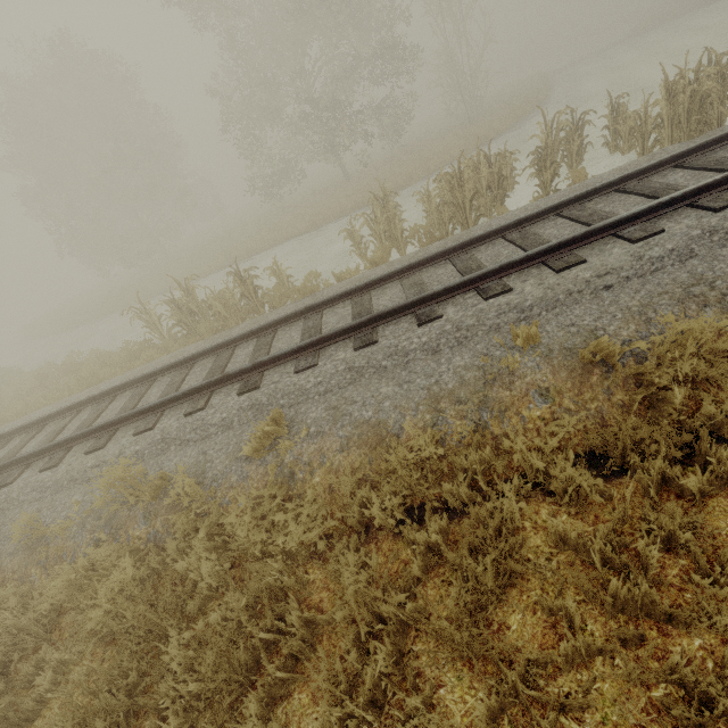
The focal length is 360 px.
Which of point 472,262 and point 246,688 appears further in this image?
point 472,262

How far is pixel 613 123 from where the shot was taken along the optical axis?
9.86 meters

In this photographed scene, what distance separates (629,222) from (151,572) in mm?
7637

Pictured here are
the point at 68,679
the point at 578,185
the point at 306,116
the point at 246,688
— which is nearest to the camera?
the point at 246,688

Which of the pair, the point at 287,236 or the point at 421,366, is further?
the point at 287,236

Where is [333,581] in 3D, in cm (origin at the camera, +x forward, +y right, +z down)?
(347, -29, 208)

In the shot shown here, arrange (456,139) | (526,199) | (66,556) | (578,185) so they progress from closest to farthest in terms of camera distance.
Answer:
(66,556), (578,185), (526,199), (456,139)

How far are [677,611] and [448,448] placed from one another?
6.75 feet

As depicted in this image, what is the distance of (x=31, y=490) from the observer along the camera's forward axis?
605 cm

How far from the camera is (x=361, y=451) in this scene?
414cm

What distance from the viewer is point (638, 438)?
10.1ft

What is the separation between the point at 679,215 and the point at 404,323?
12.9ft

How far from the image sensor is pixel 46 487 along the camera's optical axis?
5.98m

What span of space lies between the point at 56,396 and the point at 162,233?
29505 mm

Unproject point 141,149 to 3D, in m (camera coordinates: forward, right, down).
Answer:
(25.56, -15.62, -15.06)

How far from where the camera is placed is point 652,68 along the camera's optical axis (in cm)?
1872

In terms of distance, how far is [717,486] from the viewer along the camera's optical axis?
2.78m

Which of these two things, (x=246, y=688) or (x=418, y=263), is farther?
(x=418, y=263)

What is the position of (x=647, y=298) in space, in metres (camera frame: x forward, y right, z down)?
(4.05, 3.16, -0.73)

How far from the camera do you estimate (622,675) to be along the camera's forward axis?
2.14 metres

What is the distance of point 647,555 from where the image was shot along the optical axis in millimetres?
2613
